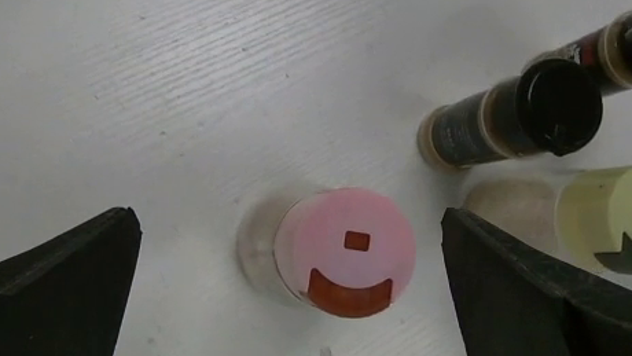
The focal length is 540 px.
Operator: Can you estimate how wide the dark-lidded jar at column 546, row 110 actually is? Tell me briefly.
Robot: 3.3cm
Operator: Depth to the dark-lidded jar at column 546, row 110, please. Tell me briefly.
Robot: Around 21.9cm.
